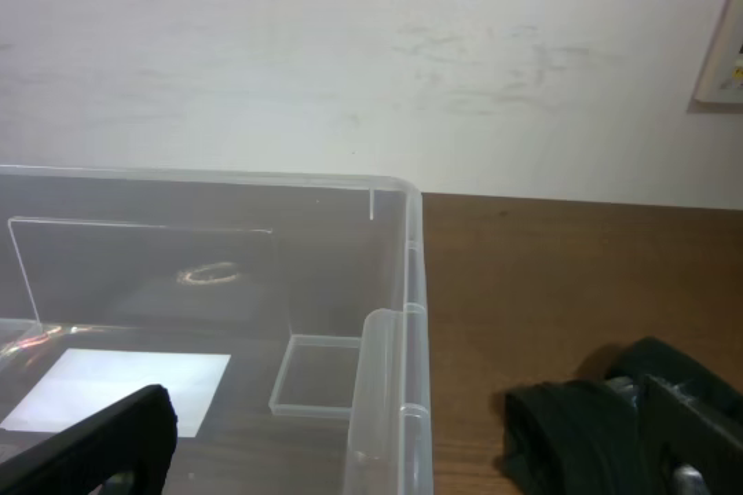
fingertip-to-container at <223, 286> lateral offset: left 0.122 m
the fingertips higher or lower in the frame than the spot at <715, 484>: higher
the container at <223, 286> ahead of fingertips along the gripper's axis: 0.215 m
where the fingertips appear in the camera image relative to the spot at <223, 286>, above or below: below
